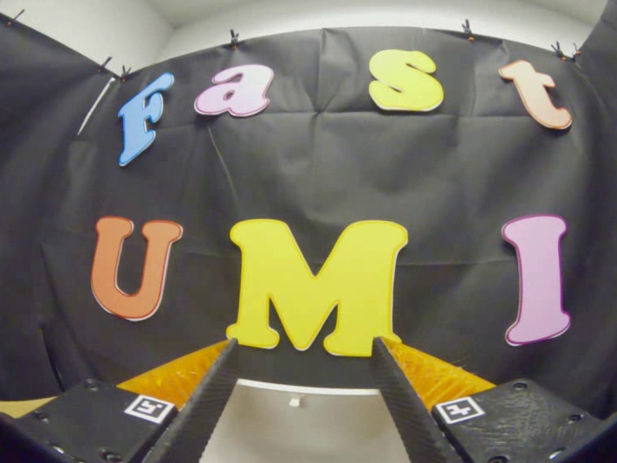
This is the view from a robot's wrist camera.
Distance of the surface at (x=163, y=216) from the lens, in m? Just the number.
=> 0.623
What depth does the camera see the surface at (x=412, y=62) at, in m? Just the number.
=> 0.592
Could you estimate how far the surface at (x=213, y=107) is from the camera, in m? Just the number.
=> 0.670
